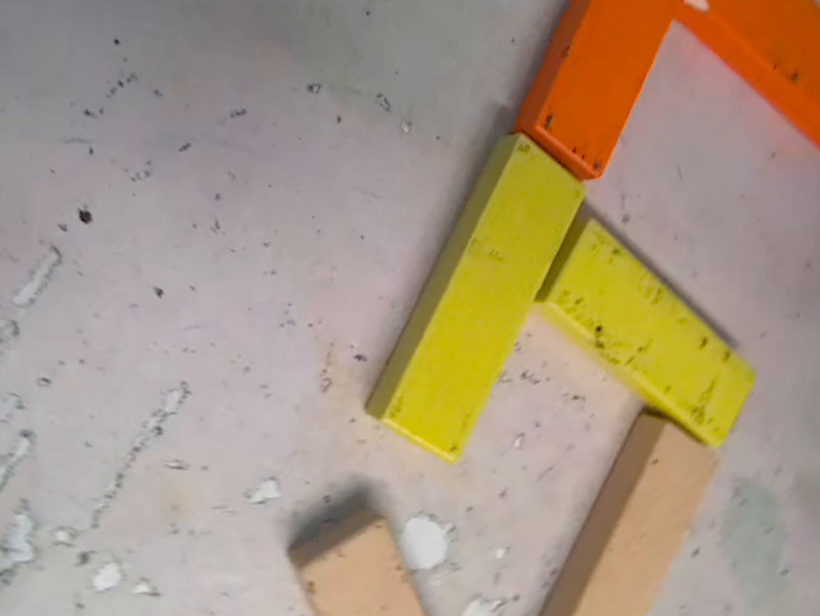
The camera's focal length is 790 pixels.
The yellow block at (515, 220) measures 31 mm across.
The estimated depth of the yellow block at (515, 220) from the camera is 233 mm.
